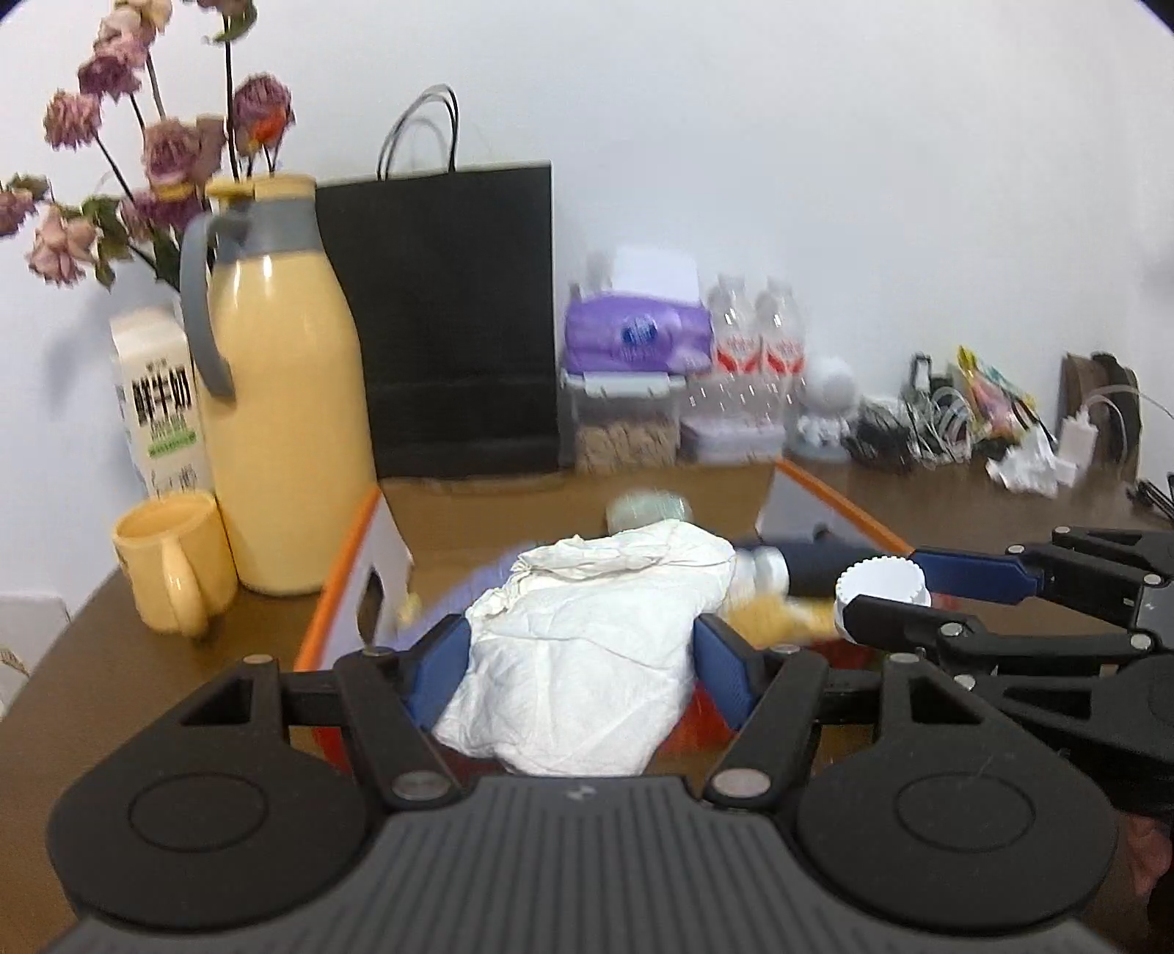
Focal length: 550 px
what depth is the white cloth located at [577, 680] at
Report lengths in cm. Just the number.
13.5
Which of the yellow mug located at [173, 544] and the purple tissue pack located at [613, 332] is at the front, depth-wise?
yellow mug
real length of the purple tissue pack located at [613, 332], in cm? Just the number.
13.6
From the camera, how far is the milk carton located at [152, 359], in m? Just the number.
0.369
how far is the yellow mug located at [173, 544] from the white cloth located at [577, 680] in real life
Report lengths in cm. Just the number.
32.7
